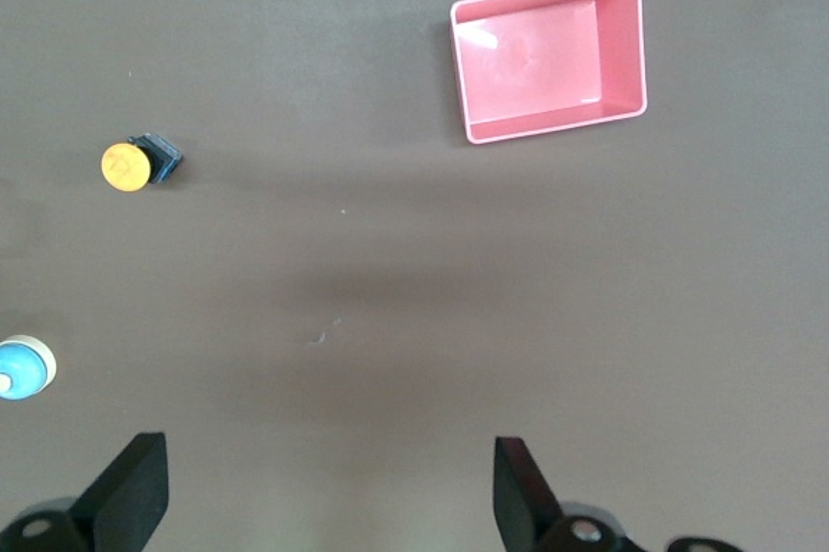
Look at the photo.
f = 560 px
What would it take, sideways and vertically, for the arm to point at the pink box seen at (556, 125) (centimeters)?
right 16.4 cm and up 12.5 cm

how far ahead along the gripper direction is the pink box seen at (556, 125)
Measure in centimeters.
30.5 cm

